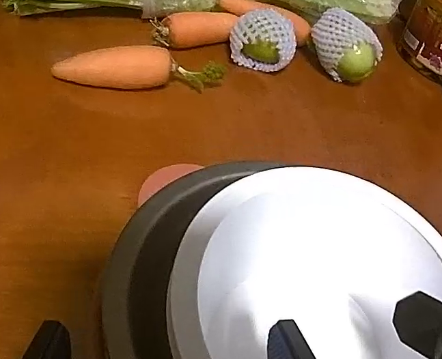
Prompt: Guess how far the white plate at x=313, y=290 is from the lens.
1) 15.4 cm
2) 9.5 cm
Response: 1

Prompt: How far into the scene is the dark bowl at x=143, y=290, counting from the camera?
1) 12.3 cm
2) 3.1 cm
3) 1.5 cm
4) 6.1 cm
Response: 1

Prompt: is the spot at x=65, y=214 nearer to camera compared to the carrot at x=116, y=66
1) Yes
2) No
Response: 1

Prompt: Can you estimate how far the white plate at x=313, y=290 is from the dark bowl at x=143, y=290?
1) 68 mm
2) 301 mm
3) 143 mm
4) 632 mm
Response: 1

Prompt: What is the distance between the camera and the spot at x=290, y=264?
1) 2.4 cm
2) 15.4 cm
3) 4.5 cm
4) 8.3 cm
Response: 2

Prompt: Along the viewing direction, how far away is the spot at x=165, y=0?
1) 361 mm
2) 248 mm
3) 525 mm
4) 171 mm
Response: 1

